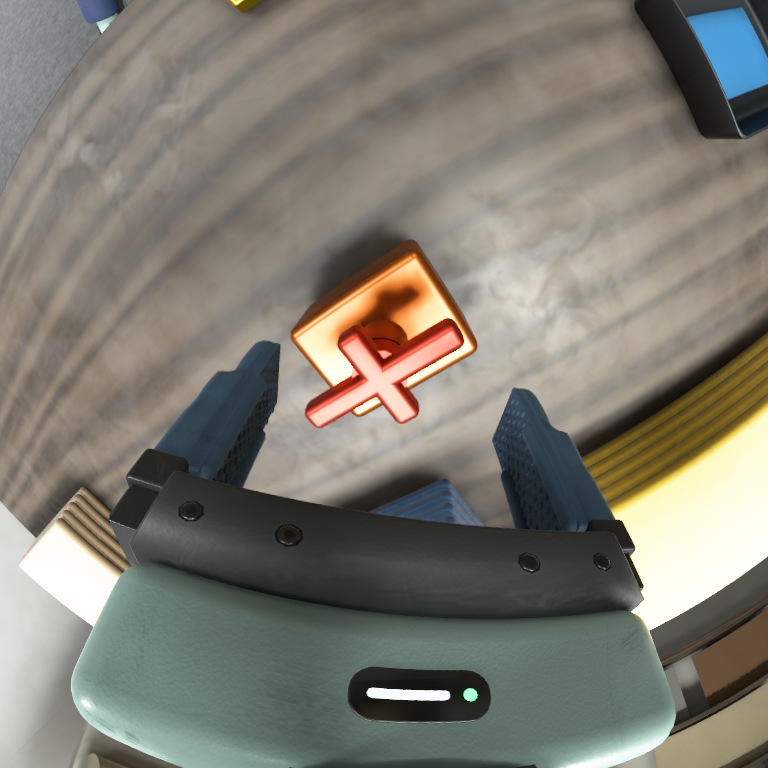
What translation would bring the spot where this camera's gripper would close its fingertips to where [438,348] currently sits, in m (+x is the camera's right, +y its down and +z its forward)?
(0.021, -0.021, 0.016)

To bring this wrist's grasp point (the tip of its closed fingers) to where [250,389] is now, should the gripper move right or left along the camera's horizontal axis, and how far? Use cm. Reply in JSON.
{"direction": "left", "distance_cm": 4.5}

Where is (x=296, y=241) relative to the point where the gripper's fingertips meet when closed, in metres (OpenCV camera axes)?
(-0.066, -0.106, 0.097)

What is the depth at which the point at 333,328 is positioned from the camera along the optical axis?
0.718ft

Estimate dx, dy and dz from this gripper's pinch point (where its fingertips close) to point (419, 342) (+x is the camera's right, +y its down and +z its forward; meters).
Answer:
(0.012, -0.023, 0.017)

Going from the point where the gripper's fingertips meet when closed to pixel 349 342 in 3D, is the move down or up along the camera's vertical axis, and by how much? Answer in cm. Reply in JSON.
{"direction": "up", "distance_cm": 2.3}

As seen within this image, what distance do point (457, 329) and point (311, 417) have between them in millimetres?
85

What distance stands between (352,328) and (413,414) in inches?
2.06

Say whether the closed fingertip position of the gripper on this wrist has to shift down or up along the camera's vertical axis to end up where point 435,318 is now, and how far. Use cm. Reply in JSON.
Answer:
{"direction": "up", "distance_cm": 4.2}

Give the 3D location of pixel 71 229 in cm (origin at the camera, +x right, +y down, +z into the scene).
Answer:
(-28.4, -14.0, 23.9)

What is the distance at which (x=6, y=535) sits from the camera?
132.8cm

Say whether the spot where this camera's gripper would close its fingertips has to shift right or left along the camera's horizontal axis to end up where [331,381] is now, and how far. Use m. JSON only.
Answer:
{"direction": "left", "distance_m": 0.037}

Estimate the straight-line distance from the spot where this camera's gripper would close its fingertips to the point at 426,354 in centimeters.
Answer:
3.0

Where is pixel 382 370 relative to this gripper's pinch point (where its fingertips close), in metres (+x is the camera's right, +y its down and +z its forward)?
(-0.005, -0.011, 0.023)

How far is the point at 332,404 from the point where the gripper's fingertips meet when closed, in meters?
0.044

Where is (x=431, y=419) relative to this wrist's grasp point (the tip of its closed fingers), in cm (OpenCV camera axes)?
(3.7, 2.6, 16.5)

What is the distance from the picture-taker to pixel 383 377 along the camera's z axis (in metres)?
0.178

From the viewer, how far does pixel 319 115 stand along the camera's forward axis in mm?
207

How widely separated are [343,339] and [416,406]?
5.0cm

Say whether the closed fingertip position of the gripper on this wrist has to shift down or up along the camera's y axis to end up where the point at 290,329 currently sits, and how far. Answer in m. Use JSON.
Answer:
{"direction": "up", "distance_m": 0.047}
